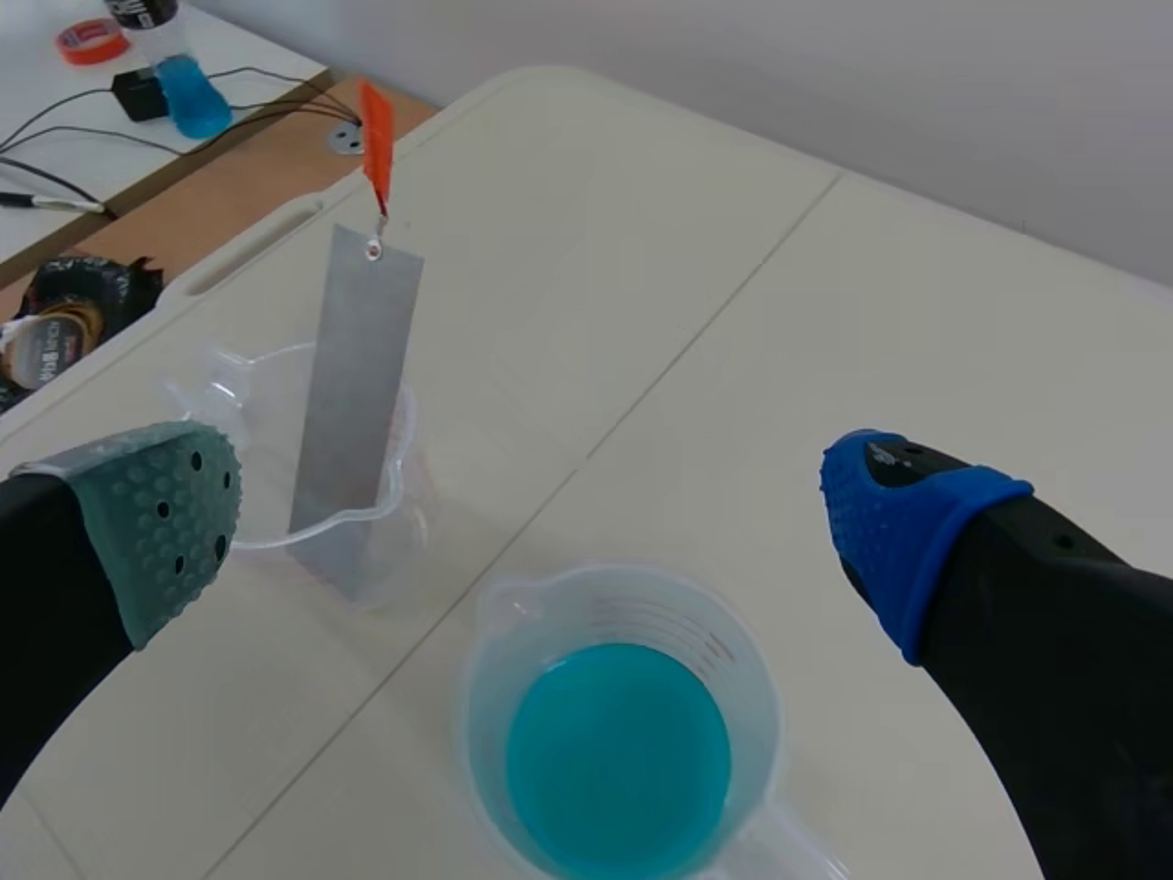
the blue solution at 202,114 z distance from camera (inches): 34.5
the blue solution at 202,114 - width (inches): 2.4
